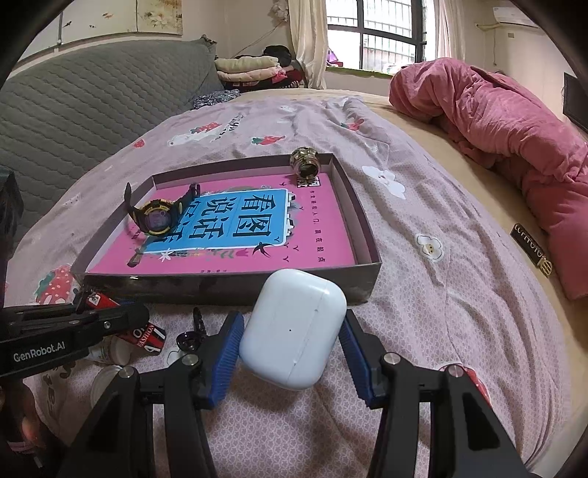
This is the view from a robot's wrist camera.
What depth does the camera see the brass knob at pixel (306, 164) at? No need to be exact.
28 cm
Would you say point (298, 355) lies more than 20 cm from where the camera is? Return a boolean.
false
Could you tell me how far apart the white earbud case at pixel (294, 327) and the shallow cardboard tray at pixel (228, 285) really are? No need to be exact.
7 cm
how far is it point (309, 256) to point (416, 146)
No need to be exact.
48 cm
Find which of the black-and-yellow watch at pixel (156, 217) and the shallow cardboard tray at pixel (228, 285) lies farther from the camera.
the black-and-yellow watch
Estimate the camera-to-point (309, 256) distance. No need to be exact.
19 cm
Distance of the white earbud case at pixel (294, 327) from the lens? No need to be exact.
10 cm
